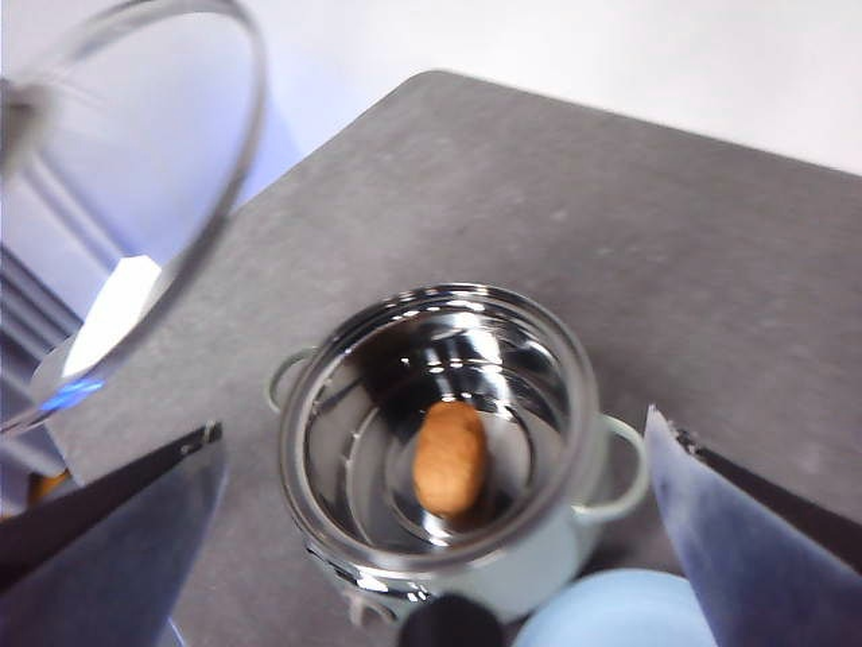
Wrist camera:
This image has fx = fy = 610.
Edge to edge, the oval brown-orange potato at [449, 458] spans 0.055 meters.
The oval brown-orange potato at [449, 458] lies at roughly 0.444 meters from the camera.
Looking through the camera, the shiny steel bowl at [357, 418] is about 0.535 meters away.
